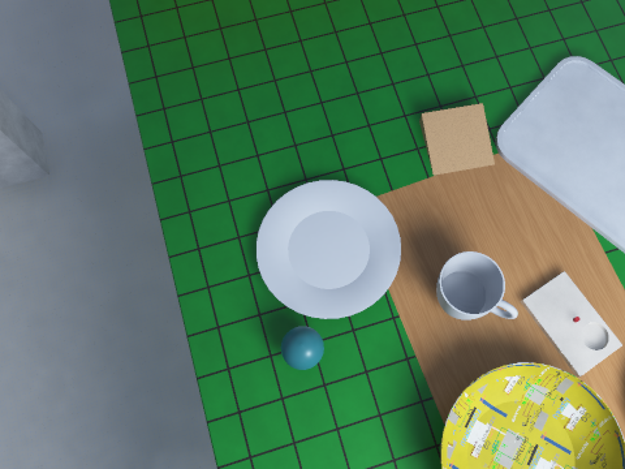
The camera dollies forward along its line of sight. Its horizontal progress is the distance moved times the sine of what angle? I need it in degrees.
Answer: 18
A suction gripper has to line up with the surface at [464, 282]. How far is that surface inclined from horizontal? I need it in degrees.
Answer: 0
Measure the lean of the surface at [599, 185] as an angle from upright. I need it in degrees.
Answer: 90
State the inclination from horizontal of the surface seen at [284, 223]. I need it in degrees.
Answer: 16
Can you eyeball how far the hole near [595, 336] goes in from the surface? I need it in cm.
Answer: 0.9
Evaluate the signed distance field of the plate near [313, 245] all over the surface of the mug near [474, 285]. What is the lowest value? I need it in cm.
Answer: 5.8
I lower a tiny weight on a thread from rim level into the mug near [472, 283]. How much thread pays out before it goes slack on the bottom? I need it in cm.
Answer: 6.7
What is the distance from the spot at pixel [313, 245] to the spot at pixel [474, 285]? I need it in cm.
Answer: 23.6
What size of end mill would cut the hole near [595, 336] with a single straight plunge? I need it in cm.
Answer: 3.8
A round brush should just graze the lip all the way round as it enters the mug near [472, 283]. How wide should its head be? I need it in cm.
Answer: 8.1
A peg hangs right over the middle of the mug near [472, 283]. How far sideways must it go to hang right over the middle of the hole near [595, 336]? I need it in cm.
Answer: 18.7
